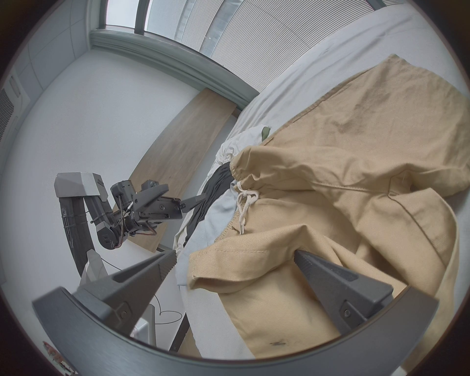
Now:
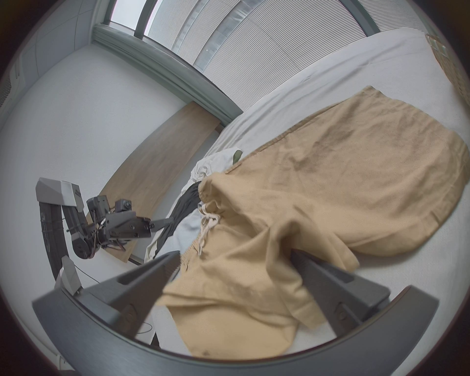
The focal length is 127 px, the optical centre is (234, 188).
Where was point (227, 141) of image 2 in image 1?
[249, 120]
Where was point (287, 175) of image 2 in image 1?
[333, 138]
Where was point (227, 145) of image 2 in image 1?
[250, 124]
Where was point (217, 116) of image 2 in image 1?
[233, 100]
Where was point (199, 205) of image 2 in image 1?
[232, 185]
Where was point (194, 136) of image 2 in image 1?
[213, 122]
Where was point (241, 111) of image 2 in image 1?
[258, 93]
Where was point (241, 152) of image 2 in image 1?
[268, 128]
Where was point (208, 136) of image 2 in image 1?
[226, 121]
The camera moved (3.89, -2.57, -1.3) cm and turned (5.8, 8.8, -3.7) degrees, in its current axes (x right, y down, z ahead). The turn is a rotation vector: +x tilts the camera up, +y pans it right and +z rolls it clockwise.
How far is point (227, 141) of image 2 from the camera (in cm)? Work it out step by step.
In image 1: (249, 120)
Lens distortion: too large to triangulate
Estimated depth ~ 68.1 cm
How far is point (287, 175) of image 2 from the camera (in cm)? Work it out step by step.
In image 1: (333, 138)
Lens distortion: too large to triangulate
Estimated depth ~ 18.2 cm
